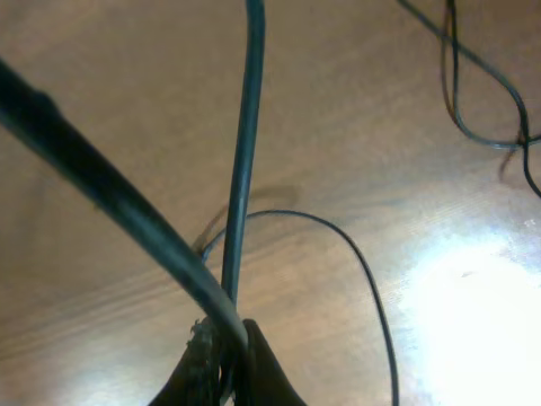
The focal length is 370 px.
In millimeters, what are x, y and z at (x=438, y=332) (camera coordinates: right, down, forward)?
(160, 123, 365)

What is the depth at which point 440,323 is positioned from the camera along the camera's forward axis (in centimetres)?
36.4

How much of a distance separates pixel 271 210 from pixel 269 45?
15.0 centimetres

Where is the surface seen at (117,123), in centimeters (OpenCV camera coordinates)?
(-14.8, -7.7, 34.1)

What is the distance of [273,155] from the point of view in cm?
34.3

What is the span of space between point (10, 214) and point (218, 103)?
0.811 ft

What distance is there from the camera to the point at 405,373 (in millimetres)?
372

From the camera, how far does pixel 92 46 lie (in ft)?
1.086

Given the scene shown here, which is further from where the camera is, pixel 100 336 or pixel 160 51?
pixel 100 336

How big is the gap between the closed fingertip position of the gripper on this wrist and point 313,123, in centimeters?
27.1

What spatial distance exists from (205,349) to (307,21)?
1.048ft

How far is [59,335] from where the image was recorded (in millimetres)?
374

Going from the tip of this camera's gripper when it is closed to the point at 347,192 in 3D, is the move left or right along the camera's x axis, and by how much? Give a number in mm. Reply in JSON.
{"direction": "right", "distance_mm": 80}

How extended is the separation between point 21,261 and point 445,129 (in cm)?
43.7

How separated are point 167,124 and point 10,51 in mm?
173

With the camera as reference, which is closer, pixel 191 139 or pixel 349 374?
pixel 191 139

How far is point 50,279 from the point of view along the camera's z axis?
365 mm

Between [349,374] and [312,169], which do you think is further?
[349,374]

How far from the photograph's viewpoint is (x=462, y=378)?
14.64 inches

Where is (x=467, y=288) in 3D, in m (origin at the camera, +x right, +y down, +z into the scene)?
(0.182, 0.079, 0.358)

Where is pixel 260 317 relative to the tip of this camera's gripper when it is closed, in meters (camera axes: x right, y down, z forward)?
(-0.001, 0.080, 0.272)

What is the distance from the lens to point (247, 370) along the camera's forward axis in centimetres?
6.6

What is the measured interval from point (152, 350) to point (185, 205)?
159 millimetres

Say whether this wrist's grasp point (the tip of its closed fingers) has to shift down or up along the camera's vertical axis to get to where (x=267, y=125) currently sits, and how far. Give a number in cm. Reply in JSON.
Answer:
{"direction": "up", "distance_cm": 10.6}

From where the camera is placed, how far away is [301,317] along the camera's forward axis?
366 millimetres
